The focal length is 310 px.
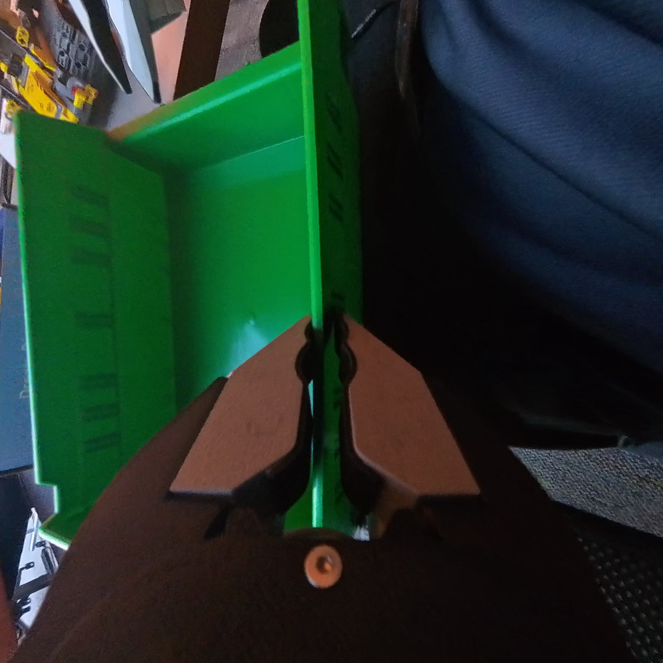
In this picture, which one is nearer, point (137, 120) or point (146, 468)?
point (146, 468)

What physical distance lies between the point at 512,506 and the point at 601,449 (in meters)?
0.831

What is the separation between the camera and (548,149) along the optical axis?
0.127 m

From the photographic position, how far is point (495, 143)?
6.17 inches

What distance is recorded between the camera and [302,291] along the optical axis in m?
0.225

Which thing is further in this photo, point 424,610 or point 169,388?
point 169,388

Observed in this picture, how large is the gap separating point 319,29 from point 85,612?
193mm

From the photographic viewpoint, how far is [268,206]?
23.6 centimetres

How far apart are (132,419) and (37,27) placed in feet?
1.390

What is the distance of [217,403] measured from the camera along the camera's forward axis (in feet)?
0.277

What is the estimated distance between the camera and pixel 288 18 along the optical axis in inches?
15.31

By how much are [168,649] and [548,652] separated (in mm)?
50

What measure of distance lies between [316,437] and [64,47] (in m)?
0.453

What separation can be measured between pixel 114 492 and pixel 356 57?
1.145 ft

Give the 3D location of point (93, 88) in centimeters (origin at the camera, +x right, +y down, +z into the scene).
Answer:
(-24.4, -24.7, 33.3)

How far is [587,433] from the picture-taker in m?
0.190

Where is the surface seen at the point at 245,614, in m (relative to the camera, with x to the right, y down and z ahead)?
(-0.012, 0.041, 0.042)

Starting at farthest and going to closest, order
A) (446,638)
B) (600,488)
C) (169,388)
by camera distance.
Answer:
1. (600,488)
2. (169,388)
3. (446,638)

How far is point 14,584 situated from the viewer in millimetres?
412

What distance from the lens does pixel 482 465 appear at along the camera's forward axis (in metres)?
0.069

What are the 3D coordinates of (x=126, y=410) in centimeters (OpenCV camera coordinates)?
(-16.4, 6.4, 24.4)

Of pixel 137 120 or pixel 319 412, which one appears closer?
pixel 319 412

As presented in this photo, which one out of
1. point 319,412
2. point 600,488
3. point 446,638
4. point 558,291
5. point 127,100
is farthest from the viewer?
point 600,488
